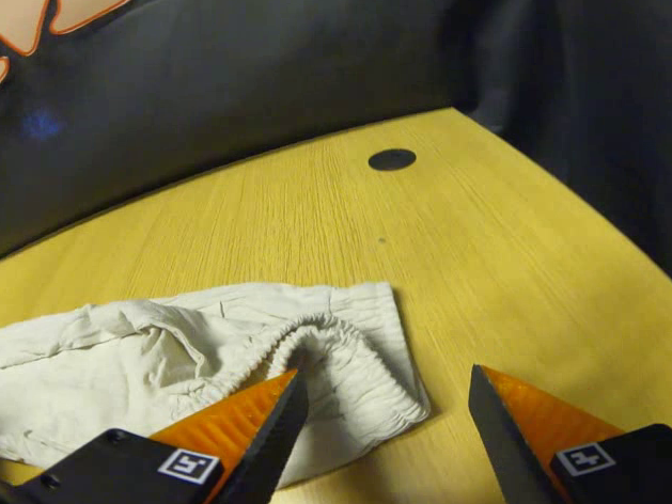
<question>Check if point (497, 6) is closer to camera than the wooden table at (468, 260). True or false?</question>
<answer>false</answer>
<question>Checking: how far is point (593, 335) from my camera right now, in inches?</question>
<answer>5.8 in</answer>
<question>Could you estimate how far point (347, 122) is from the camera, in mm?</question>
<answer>486 mm</answer>
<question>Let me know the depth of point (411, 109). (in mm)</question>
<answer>484 mm</answer>
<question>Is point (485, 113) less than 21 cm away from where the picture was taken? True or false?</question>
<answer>false</answer>
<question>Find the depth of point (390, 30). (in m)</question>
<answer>0.386 m</answer>
